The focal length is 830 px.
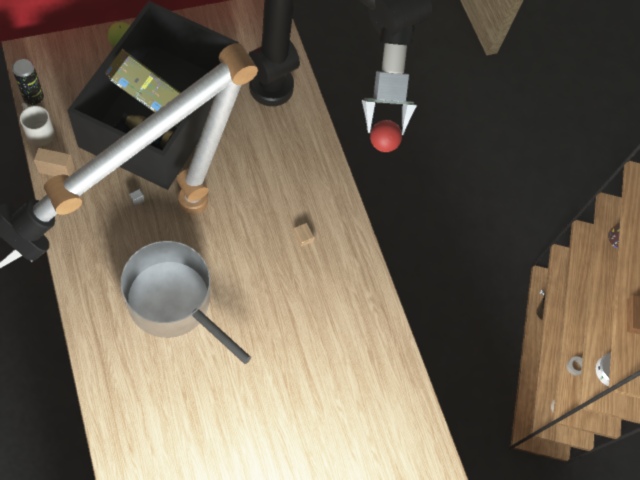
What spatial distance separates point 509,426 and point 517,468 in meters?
0.128

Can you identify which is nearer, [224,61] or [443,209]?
[224,61]

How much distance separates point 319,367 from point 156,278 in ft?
1.462

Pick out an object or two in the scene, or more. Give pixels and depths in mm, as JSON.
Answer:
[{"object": "box", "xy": [141, 82], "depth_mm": 1937}, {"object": "can", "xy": [28, 81], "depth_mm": 2066}]

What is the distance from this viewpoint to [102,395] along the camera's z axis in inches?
73.79

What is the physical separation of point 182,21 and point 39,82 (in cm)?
39.6

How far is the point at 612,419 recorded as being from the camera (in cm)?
224.9

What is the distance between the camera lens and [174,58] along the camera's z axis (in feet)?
7.438

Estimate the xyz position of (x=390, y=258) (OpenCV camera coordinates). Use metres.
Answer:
(0.236, 0.062, 2.786)

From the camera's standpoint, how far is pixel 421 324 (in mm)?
2701

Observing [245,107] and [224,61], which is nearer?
[224,61]

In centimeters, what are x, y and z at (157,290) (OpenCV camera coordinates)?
(-38.8, 12.1, 198.7)

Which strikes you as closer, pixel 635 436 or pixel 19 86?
pixel 19 86

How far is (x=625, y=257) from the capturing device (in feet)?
6.731

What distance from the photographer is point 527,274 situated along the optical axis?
9.248 feet

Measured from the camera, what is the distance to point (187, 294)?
199.1 cm

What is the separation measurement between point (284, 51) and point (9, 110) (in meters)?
1.251

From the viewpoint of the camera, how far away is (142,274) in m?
1.999
